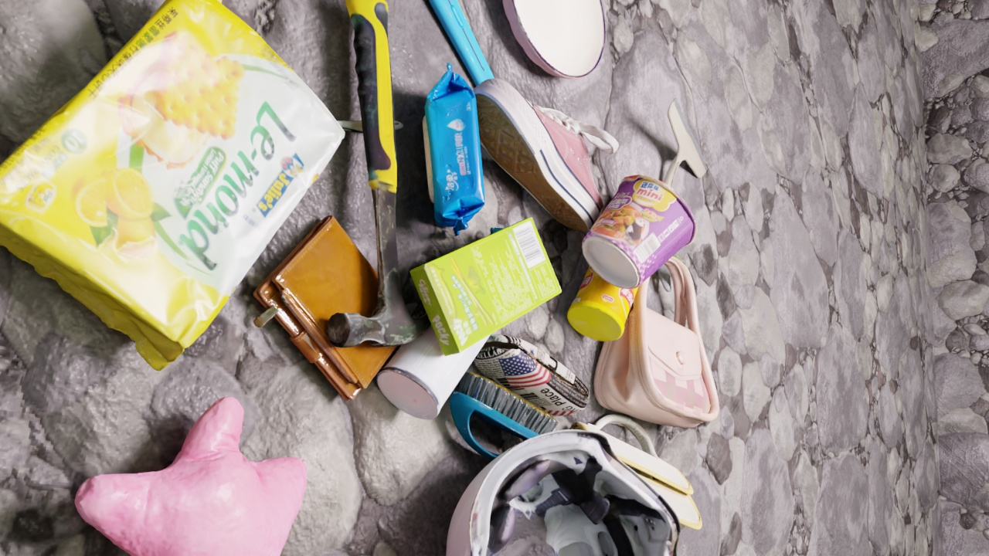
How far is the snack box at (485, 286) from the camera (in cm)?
67.5
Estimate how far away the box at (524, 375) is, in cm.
78.2
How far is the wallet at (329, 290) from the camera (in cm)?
61.7
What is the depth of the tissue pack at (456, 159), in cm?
69.9
